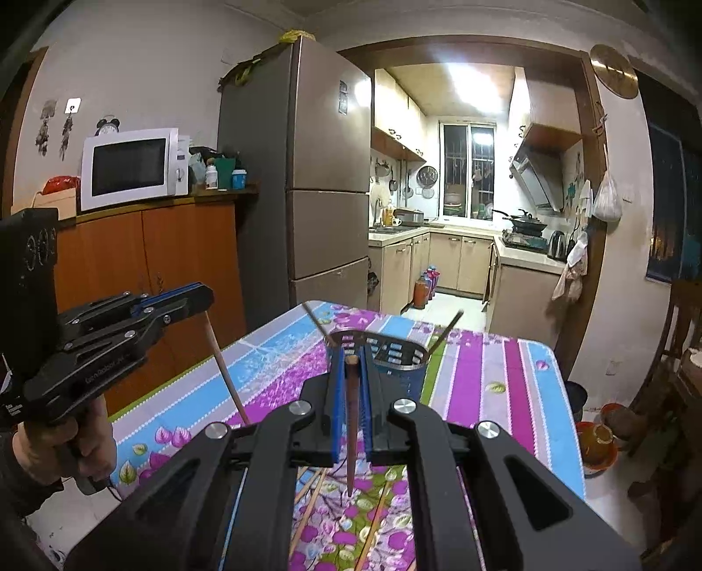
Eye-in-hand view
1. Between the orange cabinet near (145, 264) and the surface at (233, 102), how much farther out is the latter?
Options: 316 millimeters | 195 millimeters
316 millimeters
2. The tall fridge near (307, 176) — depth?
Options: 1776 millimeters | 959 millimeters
959 millimeters
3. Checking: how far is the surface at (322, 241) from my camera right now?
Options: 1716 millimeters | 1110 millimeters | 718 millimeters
1110 millimeters
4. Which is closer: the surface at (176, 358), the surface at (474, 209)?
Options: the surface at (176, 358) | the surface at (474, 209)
the surface at (176, 358)
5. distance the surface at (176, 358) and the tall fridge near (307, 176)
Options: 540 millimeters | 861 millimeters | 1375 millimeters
861 millimeters
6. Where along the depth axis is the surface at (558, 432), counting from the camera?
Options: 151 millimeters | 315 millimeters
315 millimeters
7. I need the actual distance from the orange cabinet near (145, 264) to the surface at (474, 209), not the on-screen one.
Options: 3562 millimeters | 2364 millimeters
3562 millimeters
